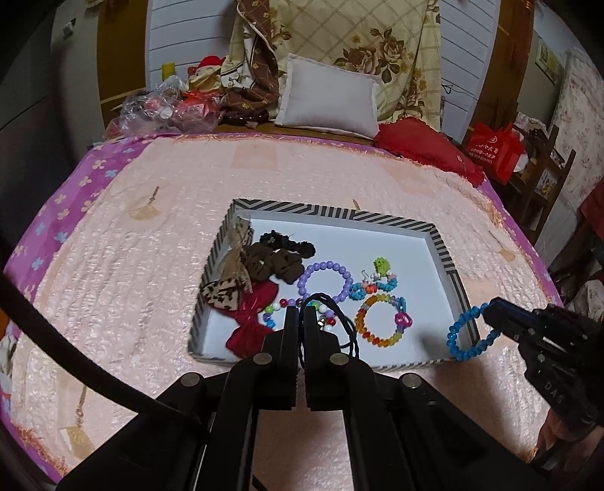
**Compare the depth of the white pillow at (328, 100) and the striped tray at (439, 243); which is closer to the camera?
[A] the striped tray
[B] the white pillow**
A

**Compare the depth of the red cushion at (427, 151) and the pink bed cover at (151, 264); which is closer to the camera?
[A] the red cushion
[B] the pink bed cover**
B

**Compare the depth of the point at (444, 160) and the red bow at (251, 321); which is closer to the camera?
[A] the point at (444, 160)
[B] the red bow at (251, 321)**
B

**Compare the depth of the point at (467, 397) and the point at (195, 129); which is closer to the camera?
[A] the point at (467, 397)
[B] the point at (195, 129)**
A

